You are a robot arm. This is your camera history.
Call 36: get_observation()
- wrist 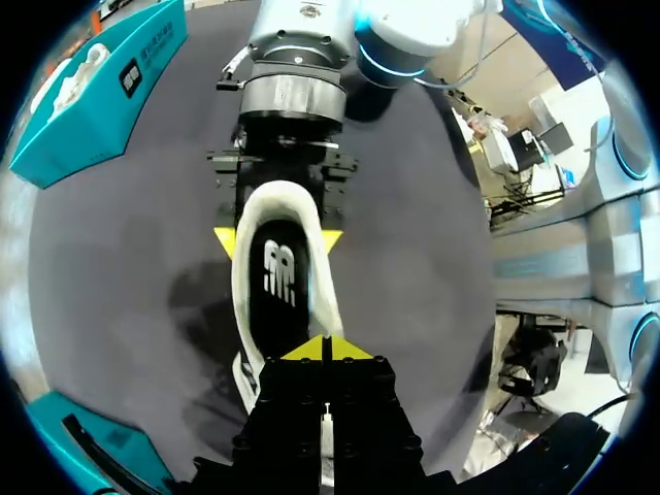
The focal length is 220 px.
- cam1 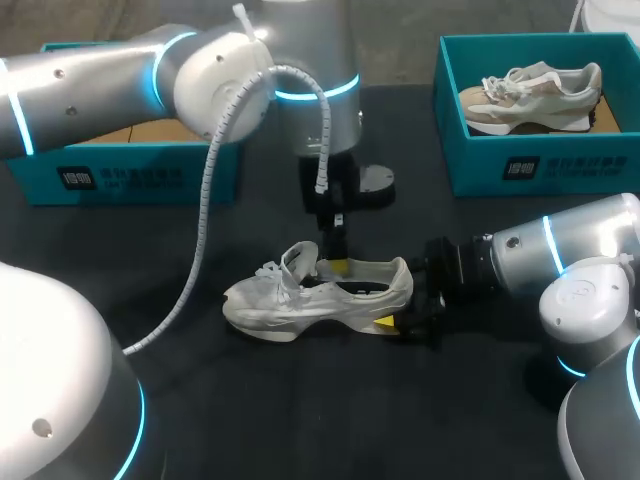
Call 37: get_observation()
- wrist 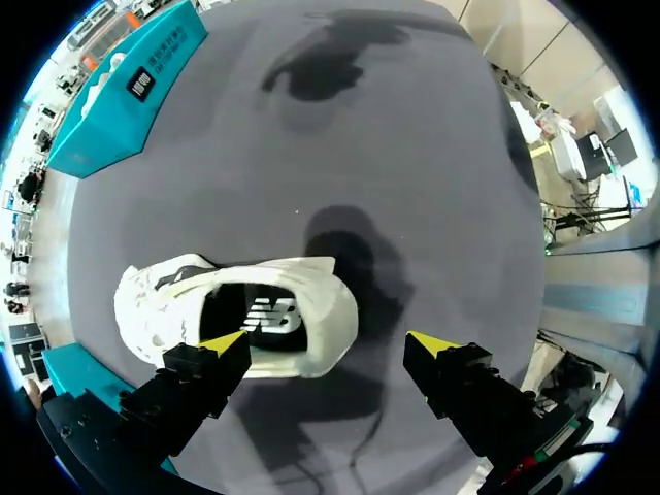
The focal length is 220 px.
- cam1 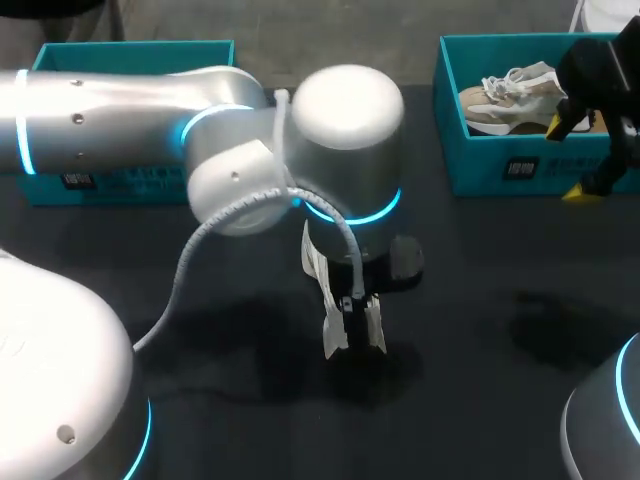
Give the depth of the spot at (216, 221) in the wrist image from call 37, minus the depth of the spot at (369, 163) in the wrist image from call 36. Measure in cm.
-6.8 cm
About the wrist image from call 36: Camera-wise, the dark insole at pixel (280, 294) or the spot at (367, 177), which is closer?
the dark insole at pixel (280, 294)
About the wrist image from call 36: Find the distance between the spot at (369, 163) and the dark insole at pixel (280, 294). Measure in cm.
21.4 cm
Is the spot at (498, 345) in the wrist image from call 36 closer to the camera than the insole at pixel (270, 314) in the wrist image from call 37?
no
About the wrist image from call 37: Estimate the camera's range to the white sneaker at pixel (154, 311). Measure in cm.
13.4 cm
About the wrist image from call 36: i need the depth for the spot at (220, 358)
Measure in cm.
20.4 cm
